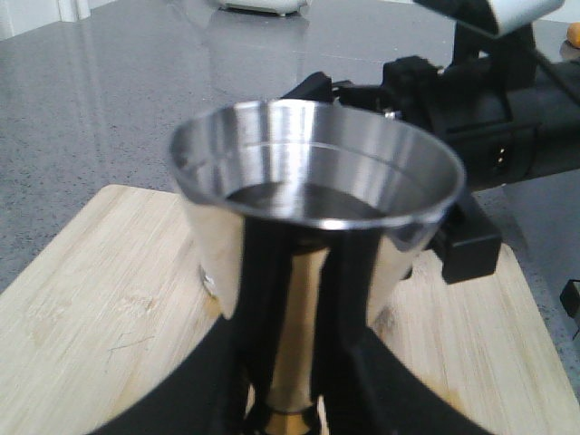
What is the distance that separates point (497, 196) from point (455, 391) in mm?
230

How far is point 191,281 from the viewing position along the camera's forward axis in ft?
0.791

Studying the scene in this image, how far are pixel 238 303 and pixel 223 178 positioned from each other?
2.7 cm

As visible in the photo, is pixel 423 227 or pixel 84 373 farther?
pixel 84 373

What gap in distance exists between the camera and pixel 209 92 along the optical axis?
0.527 meters

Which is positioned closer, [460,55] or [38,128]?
[460,55]

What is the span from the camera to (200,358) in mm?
80

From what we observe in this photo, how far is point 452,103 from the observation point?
0.643 ft

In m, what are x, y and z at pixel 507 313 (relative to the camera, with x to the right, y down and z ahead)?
(0.116, 0.061, 0.242)

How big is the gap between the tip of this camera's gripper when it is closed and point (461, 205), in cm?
8.5

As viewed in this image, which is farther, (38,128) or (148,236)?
(38,128)

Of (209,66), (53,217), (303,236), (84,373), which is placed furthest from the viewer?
(209,66)

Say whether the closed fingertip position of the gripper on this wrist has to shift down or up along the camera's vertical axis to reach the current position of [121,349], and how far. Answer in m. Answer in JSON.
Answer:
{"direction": "down", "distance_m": 0.034}

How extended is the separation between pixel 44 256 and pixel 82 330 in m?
0.061

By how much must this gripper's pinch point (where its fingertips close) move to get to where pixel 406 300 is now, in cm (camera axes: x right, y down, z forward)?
(6.3, 2.2, 12.6)

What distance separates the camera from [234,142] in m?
0.091

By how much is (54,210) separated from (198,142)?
0.894 feet

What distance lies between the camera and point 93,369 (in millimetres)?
192

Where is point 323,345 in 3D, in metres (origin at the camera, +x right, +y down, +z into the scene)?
(0.006, 0.025, 0.076)

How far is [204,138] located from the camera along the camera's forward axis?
85 mm

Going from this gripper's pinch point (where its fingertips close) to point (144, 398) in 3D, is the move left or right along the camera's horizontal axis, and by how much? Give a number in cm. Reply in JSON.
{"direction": "left", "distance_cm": 2.2}

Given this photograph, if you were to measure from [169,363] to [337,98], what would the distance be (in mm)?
195

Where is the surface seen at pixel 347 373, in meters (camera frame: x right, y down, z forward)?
(0.011, 0.033, 0.085)

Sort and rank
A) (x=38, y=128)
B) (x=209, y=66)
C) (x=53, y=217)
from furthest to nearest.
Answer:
1. (x=209, y=66)
2. (x=38, y=128)
3. (x=53, y=217)

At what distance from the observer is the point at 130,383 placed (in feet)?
0.616

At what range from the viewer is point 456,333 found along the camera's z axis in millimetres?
226

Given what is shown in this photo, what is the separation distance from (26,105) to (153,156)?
6.64 inches
